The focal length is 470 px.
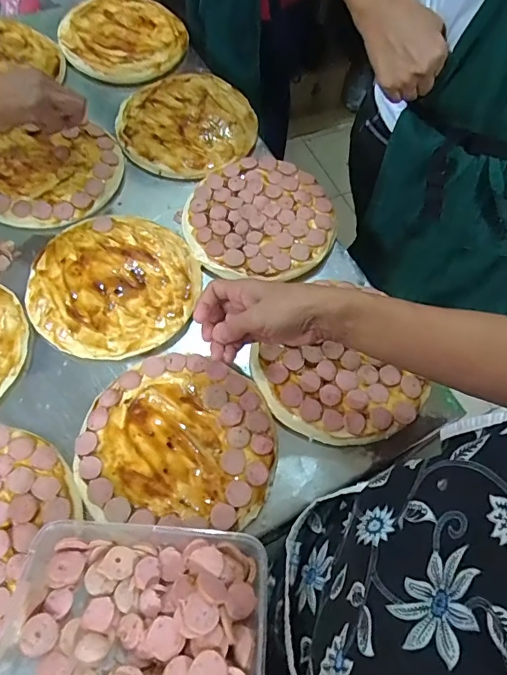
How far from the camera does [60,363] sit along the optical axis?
0.526m

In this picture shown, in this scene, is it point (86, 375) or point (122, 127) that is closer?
point (86, 375)

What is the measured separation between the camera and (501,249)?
741mm

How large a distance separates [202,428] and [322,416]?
5.02 inches

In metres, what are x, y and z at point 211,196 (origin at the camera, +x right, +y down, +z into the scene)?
(-0.058, -0.191, 0.631)

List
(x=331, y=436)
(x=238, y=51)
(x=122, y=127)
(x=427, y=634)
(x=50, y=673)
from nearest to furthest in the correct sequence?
(x=427, y=634)
(x=50, y=673)
(x=331, y=436)
(x=122, y=127)
(x=238, y=51)

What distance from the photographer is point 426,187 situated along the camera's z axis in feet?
2.090

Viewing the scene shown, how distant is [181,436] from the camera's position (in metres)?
0.481

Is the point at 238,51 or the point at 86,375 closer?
the point at 86,375

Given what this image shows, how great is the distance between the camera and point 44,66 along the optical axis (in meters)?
0.717

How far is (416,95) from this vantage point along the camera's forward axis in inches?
21.95

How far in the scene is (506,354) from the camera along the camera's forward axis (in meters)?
0.381

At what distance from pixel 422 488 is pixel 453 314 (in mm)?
184

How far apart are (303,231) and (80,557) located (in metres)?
0.438

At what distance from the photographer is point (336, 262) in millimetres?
609

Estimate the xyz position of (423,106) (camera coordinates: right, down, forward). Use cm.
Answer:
(21.4, -29.0, 58.4)

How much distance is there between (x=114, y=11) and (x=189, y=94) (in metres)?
0.240

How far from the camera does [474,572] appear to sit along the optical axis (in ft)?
0.675

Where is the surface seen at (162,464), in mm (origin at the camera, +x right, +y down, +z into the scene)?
(-91, 127, 465)

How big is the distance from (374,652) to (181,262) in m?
0.468

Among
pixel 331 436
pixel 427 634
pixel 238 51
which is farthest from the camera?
pixel 238 51

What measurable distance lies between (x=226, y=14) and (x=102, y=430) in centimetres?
95.6

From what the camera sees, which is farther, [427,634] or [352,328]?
[352,328]
